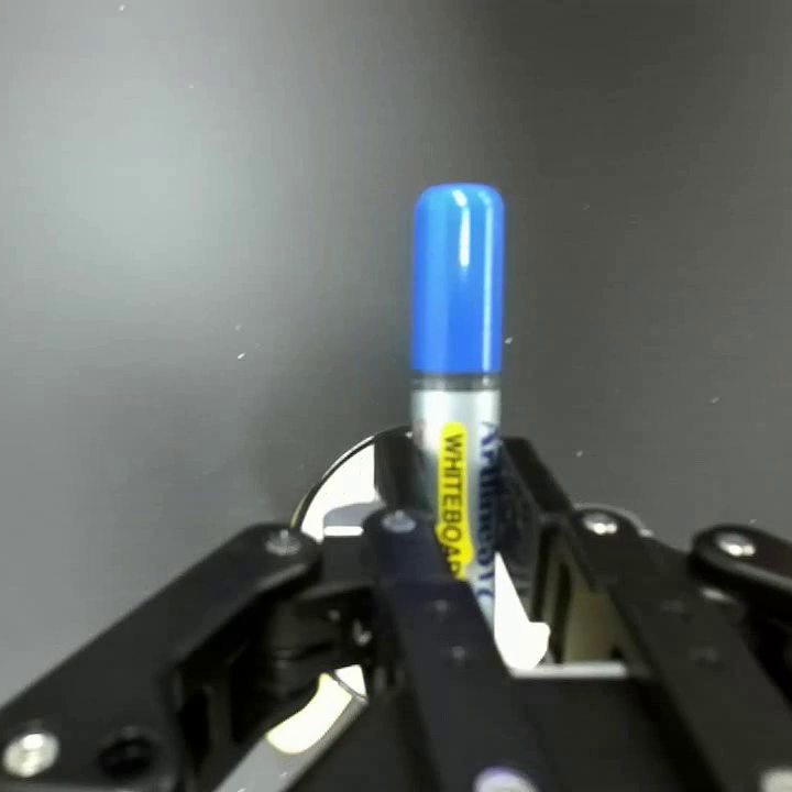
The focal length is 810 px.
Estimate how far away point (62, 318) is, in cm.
34.6
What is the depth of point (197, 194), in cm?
36.0
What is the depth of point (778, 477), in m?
0.372
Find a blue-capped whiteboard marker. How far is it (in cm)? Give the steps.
Pixel: (457, 315)
Endpoints: (411, 402), (499, 404)
Apparent span = sqrt((499 - 411)^2 + (404 - 402)^2) = 88 px
True span: about 1.8 cm
Distance = focal length * true span / apparent span = 810 * 1.8 / 88 = 16.6 cm
